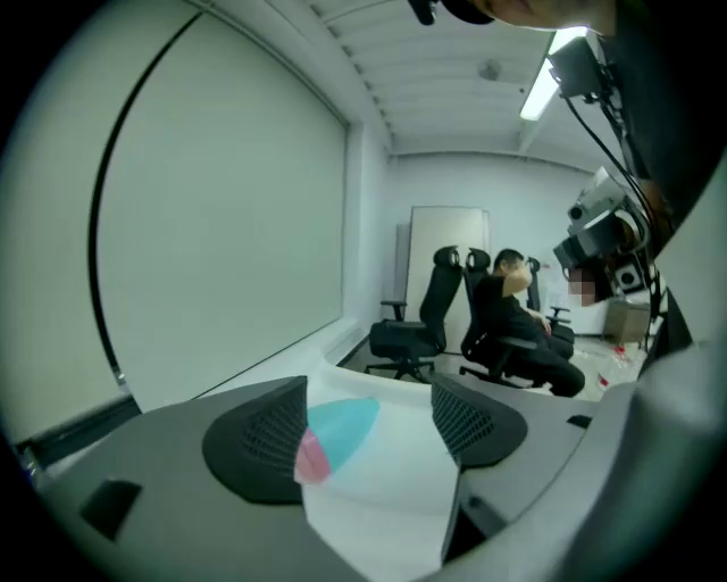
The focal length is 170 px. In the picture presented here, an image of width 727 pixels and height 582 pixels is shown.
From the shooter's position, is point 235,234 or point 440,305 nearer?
point 235,234

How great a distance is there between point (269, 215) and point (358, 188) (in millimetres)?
1057

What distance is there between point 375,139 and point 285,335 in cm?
244.5

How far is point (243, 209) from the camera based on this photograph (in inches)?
29.99

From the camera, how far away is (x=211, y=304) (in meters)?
0.669

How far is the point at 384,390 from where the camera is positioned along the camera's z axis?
1.022 feet

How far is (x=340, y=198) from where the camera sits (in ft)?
5.294

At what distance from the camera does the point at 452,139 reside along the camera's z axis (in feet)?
6.081

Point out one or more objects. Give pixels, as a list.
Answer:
- bottle (341, 433)

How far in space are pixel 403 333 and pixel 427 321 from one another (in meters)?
0.225

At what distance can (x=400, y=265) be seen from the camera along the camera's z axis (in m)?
2.564

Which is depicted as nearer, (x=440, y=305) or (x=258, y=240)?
(x=258, y=240)

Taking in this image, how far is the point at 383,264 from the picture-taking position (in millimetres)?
2468

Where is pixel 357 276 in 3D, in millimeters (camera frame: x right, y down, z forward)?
(-129, -149, 1825)

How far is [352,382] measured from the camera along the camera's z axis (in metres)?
0.332

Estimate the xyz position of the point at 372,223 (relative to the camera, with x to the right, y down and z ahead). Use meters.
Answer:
(0.033, -0.801, 1.956)

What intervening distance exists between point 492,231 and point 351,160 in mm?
1993

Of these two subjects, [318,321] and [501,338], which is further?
[318,321]
